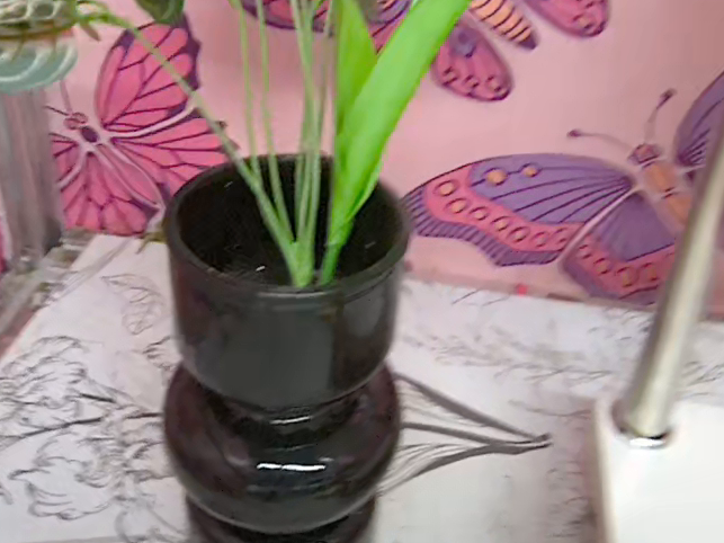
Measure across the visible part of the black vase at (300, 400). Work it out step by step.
True size ≈ 9.5 cm
Opposite edges: (167, 395), (398, 404)
Size in pixels = √((398 − 167)² + (404 − 395)²) = 231 px
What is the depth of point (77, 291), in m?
0.536
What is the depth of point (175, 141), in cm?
55.8
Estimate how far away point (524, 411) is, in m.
0.465
